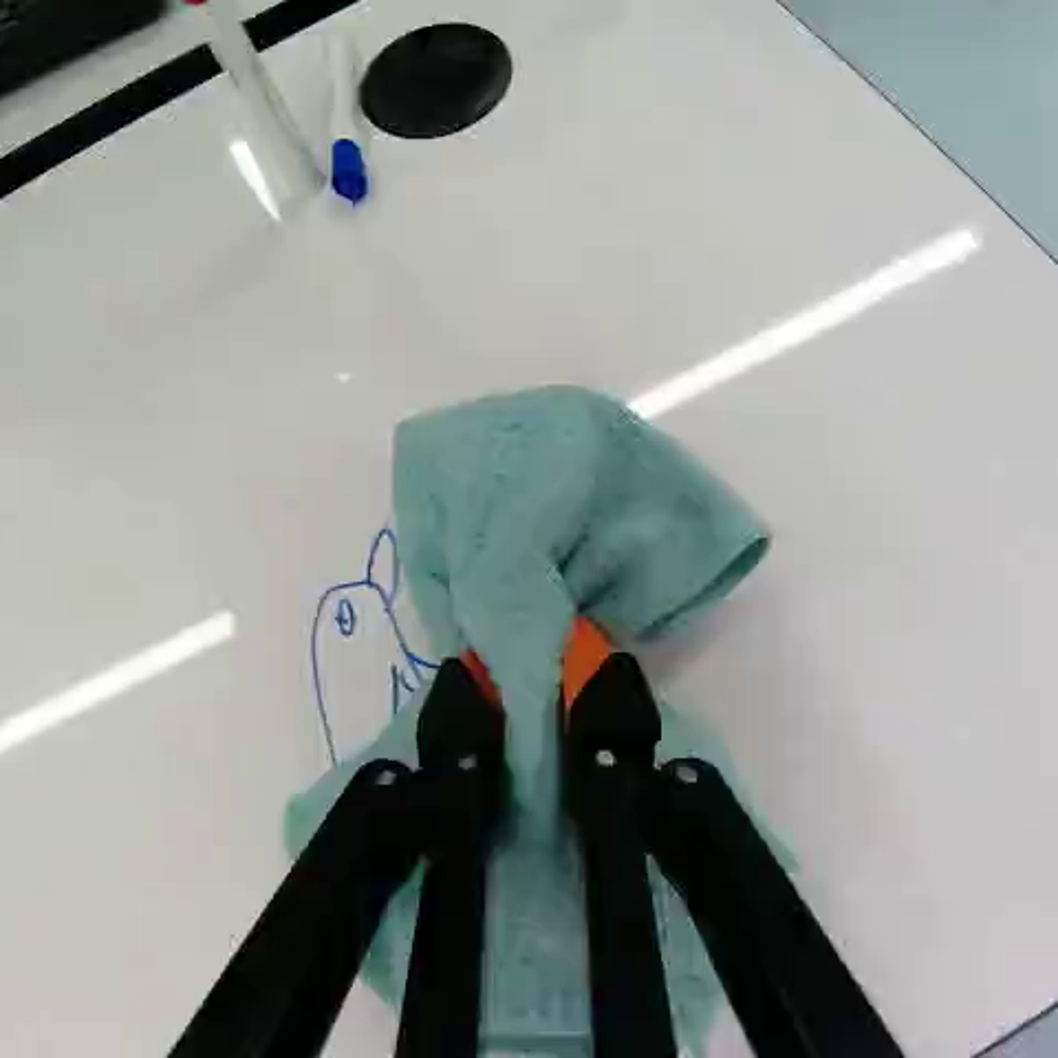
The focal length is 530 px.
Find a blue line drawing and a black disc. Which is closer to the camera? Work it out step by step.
Blue line drawing: pixel (375, 589), depth ≈ 23.3 cm
Black disc: pixel (435, 82), depth ≈ 29.9 cm
Depths: 23.3 < 29.9
Answer: blue line drawing
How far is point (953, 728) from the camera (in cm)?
19.4
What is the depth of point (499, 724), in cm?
12.9
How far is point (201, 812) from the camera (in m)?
0.218
